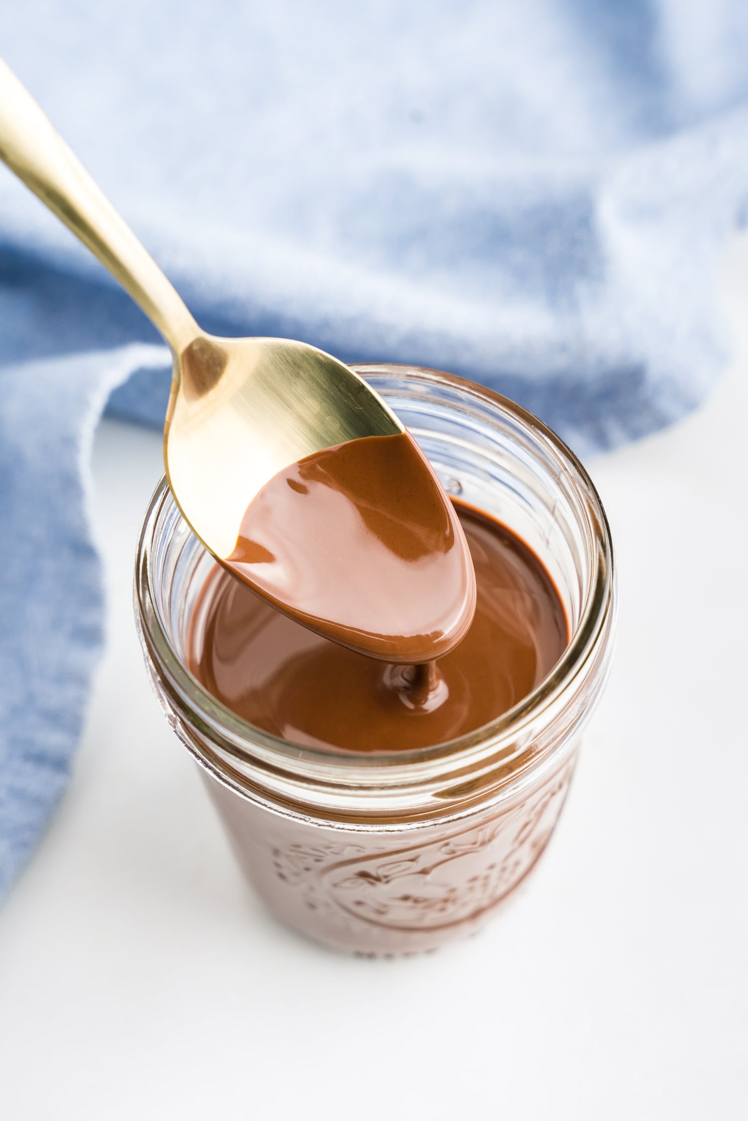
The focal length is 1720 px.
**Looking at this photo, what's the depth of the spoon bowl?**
0.270 m

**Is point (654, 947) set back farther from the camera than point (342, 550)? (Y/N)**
Y

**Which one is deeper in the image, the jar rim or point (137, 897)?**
Point (137, 897)

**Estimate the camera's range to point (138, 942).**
0.312 m

